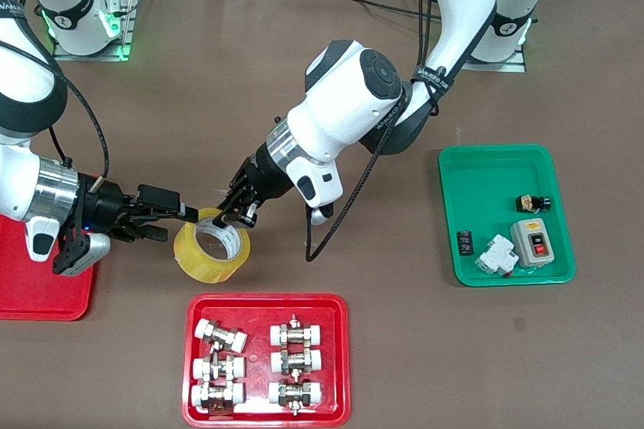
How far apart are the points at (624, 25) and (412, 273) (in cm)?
91.9
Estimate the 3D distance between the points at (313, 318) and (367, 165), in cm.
39.2
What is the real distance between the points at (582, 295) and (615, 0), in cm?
84.6
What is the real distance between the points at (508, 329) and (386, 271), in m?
0.283
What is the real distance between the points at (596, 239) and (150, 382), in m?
1.034
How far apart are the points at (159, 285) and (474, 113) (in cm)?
86.1
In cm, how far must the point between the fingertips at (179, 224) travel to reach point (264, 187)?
16.8
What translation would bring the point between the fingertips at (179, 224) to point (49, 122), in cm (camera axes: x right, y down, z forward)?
-9.8, -11.4, -22.1
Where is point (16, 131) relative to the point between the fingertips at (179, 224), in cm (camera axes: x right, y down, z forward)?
-12.7, -10.1, -23.7
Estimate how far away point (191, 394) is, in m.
0.962
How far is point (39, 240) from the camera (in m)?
0.624
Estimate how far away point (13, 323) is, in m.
1.038
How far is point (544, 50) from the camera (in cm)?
127.0
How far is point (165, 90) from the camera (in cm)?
123.7
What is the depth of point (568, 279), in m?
1.056
